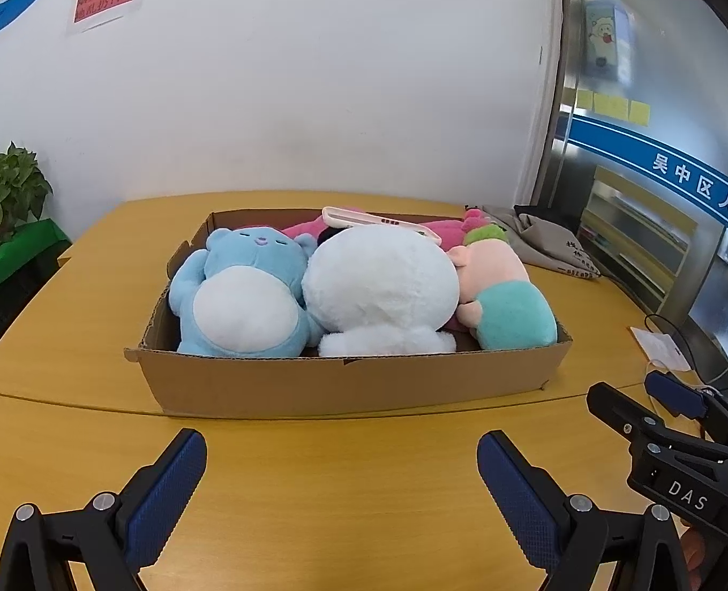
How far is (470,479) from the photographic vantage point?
25.2cm

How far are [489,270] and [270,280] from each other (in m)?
0.24

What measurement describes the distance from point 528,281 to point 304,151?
742 millimetres

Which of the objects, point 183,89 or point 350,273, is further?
point 183,89

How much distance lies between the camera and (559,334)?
1.116ft

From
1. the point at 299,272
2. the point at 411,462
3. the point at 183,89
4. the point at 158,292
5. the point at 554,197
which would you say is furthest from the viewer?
the point at 554,197

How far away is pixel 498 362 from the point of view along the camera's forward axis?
298 millimetres

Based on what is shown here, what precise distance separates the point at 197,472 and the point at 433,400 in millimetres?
261

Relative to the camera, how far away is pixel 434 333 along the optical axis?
0.31 m

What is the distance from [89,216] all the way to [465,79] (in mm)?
1274

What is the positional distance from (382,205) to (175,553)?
0.87 meters

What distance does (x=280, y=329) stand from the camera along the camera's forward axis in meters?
0.28

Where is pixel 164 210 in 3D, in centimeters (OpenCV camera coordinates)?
(-52.0, -24.1, 73.4)

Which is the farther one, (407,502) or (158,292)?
(158,292)

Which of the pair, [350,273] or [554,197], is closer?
[350,273]

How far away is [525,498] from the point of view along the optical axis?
70 mm

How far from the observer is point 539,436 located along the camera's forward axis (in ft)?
0.99

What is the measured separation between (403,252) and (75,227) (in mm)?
1168

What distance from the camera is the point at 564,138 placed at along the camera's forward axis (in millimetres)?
899

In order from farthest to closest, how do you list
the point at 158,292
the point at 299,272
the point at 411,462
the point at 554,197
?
the point at 554,197, the point at 158,292, the point at 299,272, the point at 411,462

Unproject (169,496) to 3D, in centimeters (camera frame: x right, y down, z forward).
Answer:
(-5.5, 5.6, 6.8)

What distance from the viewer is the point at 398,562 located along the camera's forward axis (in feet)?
0.60

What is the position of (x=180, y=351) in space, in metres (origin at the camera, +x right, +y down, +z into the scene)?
(-0.167, 0.048, 0.263)
